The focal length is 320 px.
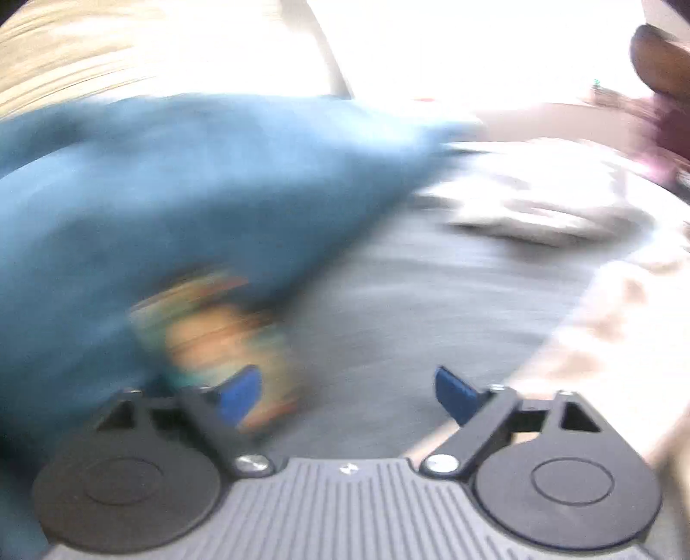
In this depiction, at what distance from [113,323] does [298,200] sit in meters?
0.23

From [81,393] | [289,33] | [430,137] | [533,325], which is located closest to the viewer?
[81,393]

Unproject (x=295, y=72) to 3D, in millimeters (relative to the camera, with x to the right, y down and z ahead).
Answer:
(-227, -922, 1093)

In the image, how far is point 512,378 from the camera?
238 mm

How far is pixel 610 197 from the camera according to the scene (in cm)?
37.0

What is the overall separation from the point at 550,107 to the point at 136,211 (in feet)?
5.29

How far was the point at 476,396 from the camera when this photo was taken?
99 mm

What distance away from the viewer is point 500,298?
31.9 cm

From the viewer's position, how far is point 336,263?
432 millimetres

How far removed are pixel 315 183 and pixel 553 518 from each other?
14.35 inches

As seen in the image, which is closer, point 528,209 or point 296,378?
point 296,378

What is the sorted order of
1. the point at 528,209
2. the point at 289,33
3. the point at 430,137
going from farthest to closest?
the point at 289,33 > the point at 430,137 > the point at 528,209

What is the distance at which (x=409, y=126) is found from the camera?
57.5cm

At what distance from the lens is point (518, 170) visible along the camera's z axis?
49.7 cm

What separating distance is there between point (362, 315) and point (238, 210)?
0.545 ft

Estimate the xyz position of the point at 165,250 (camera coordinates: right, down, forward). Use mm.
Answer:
(-139, -33, 212)

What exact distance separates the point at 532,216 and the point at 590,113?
4.167 ft

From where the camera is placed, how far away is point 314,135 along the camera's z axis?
1.240 feet

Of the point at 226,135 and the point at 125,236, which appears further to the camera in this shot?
the point at 226,135

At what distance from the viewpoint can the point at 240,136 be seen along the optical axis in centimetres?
30.1

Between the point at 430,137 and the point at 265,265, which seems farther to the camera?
the point at 430,137

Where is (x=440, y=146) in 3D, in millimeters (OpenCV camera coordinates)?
(196, -322, 629)

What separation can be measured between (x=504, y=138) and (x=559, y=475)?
156.2 cm
